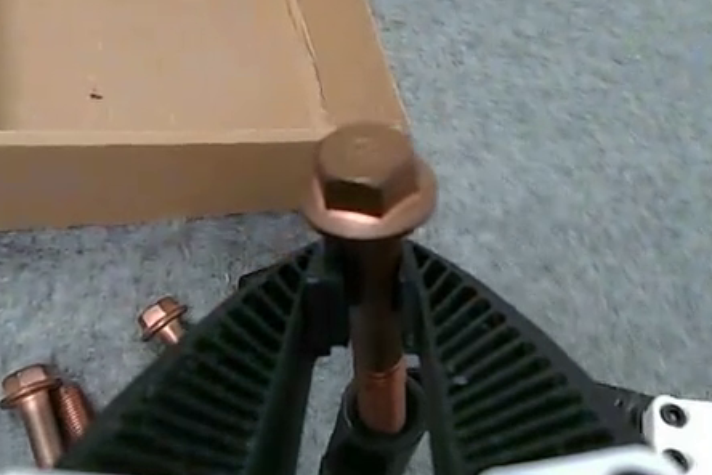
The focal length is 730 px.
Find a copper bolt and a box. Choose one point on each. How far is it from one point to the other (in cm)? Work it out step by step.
Copper bolt: at (31, 387), depth ≈ 27.0 cm
Box: at (141, 34), depth ≈ 40.6 cm
Difference across the image ≈ 15.0 cm
Depth difference = 40.6 - 27.0 = 13.6 cm
Total distance = √(difference across the image² + depth difference²) = √(15.0² + 13.6²) = 20.2 cm
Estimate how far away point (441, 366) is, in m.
0.097
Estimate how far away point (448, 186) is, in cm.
42.7
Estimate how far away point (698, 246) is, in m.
0.474
